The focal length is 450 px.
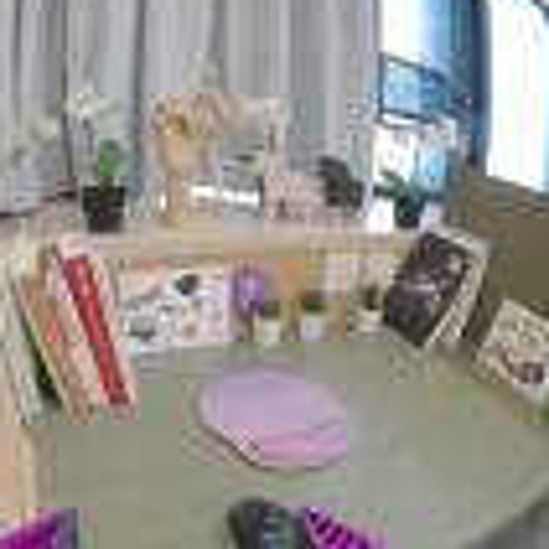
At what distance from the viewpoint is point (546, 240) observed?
832mm

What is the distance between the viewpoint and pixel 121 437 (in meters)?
0.580

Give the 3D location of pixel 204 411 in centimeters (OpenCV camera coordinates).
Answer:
(-10.2, 20.5, 65.4)

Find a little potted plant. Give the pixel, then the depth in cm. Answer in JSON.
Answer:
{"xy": [106, 157], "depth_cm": 80.2}

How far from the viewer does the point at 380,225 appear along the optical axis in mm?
1106

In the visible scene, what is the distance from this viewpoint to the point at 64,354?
579mm

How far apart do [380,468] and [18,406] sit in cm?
54.0

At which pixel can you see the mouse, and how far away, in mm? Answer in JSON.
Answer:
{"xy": [266, 536], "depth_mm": 409}

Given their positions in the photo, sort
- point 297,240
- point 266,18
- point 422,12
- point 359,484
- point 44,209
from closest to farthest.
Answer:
point 359,484 < point 297,240 < point 44,209 < point 266,18 < point 422,12

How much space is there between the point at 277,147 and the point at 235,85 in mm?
212

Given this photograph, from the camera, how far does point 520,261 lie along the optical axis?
2.951ft

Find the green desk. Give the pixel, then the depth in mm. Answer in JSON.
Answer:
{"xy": [173, 499], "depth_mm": 486}

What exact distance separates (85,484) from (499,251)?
3.098 feet

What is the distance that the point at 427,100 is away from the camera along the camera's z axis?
1.713 m

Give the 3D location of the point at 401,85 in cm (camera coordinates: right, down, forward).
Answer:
(52.4, -74.6, 162.4)

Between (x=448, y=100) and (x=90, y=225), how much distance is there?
1615mm

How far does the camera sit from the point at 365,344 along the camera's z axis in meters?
0.953

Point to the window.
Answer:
[494,49]

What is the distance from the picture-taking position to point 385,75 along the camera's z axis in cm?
156.7

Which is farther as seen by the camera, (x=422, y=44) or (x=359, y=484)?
(x=422, y=44)

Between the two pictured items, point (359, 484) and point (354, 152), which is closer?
point (359, 484)
